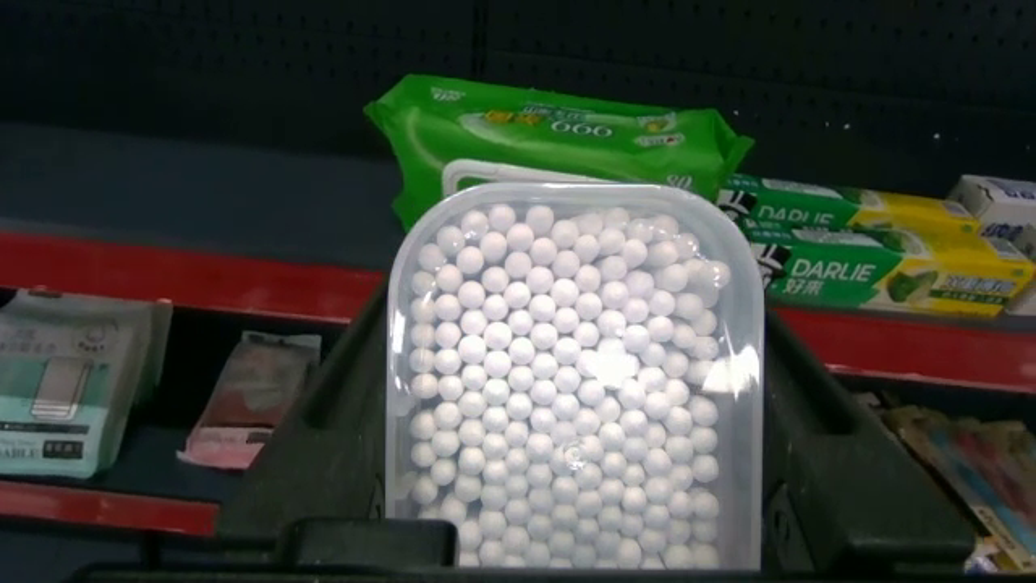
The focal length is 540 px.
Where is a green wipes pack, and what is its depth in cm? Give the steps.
Pixel: (476, 131)
Opposite edges: (395, 153), (723, 122)
Span in the image = √((723 − 395)² + (153 − 122)²) = 329 px
Physical span ≈ 19.6 cm
Depth = focal length × physical span ÷ span in the image = 540 × 19.6 ÷ 329 = 32.2 cm
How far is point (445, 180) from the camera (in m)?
0.307
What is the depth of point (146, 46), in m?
0.569
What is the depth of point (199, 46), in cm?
56.6
